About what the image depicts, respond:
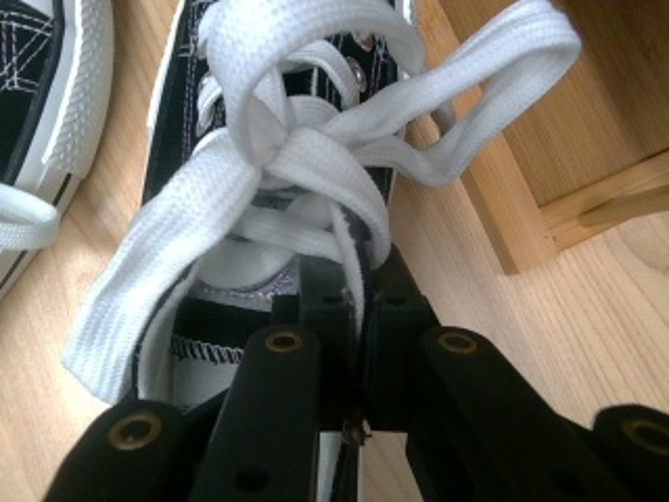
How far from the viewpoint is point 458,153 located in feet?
0.374

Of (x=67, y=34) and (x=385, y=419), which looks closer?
(x=385, y=419)

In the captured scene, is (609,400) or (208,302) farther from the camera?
(609,400)

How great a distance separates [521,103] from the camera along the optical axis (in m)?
0.098

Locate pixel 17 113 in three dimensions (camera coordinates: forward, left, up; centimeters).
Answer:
(13.4, 10.0, 4.3)

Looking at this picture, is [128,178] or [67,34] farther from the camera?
[128,178]

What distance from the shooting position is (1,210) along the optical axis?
13.0 centimetres

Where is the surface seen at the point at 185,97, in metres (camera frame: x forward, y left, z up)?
(0.133, 0.045, 0.046)

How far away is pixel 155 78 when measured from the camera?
0.179 meters

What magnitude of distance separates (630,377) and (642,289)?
0.039m

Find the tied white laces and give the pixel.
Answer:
[295, 157]

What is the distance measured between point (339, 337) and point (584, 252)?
0.165 metres

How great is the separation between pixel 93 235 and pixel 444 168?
0.131 metres

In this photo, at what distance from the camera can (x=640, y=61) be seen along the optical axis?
0.217 meters

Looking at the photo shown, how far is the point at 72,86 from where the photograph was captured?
144 millimetres

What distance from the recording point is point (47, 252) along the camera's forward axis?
16.4cm

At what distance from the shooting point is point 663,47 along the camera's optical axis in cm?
21.9

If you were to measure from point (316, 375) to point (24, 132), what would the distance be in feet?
0.430
